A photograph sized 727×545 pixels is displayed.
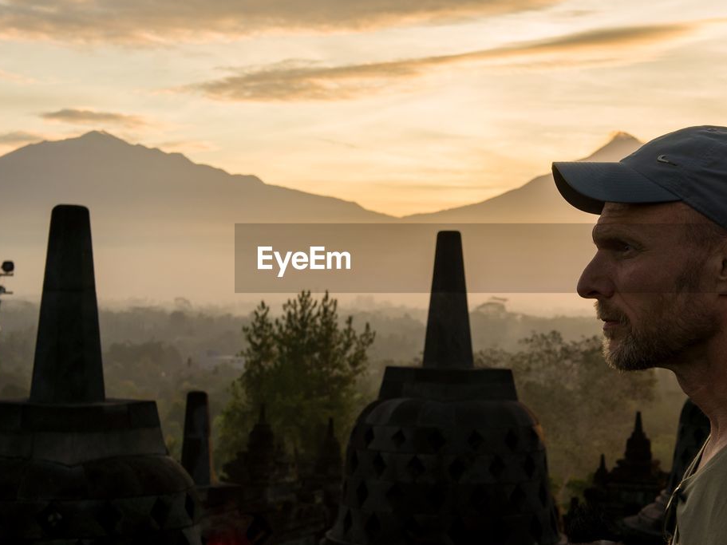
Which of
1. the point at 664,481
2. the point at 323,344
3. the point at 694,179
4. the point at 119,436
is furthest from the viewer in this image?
the point at 323,344

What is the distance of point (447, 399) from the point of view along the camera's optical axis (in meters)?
17.6

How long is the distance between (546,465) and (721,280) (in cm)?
1535

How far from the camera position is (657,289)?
331 centimetres

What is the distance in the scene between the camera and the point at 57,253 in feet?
41.8

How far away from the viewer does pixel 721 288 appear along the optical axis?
10.6 feet

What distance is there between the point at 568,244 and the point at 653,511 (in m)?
46.0

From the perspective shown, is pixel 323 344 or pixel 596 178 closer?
pixel 596 178

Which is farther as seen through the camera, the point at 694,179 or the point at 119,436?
the point at 119,436

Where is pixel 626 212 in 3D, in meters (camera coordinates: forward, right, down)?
(3.38, 0.73, -0.17)

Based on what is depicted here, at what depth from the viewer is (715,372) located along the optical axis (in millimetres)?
3307

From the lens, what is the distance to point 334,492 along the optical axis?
29617 mm

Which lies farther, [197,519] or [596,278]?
[197,519]

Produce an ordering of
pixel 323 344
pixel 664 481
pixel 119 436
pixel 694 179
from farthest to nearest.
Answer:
pixel 323 344
pixel 664 481
pixel 119 436
pixel 694 179

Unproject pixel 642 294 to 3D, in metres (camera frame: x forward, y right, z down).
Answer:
(3.37, 0.77, 0.06)

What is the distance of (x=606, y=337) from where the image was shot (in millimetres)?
3532

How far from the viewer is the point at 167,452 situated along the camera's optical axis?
41.8 ft

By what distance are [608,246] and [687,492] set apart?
0.72 meters

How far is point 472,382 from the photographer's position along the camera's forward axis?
1768 cm

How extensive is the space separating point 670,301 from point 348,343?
237 ft

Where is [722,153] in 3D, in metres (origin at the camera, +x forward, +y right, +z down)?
(3.22, 0.95, -0.31)

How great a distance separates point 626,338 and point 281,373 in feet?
233

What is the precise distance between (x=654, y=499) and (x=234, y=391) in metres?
52.3
